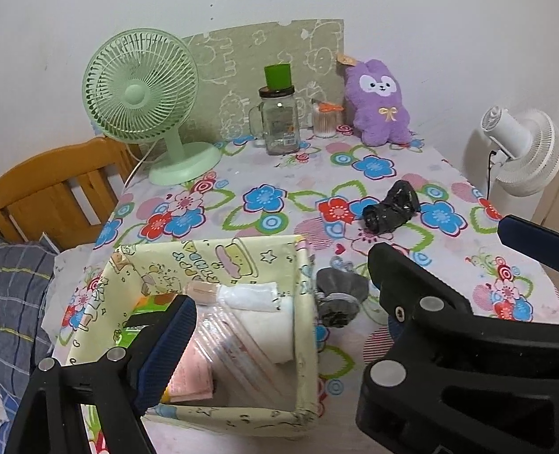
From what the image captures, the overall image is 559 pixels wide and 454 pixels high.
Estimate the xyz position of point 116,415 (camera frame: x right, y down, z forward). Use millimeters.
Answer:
(-42, 48, 48)

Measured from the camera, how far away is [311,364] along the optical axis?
0.483 ft

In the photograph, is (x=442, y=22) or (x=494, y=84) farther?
(x=494, y=84)

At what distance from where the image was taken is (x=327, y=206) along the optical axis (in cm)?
40.8

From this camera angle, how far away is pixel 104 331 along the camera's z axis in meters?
0.197

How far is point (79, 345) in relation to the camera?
16.5cm

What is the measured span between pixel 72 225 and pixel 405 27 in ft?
3.752

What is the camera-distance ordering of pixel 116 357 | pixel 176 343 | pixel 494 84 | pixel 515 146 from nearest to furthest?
pixel 116 357, pixel 176 343, pixel 515 146, pixel 494 84

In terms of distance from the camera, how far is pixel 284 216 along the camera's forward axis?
40.1cm

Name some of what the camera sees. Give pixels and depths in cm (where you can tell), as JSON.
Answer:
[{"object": "white fan", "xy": [523, 149]}, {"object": "wooden headboard", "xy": [48, 190]}, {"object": "yellow cartoon-print fabric box", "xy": [216, 256], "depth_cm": 24.1}, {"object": "folded white cloth", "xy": [261, 295], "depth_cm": 24.5}, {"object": "purple plush", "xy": [378, 101], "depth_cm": 51.0}, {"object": "green desk fan", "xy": [140, 96], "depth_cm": 35.9}]

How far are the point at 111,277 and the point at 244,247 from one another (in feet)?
0.447

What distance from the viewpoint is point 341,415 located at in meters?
0.191

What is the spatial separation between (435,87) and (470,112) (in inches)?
6.71

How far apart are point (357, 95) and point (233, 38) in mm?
307

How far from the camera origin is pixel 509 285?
0.248 metres

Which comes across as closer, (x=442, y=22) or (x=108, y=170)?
(x=442, y=22)

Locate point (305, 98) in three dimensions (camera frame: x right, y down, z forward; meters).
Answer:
(0.061, -0.313, 0.613)

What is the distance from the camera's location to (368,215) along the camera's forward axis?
0.334 metres
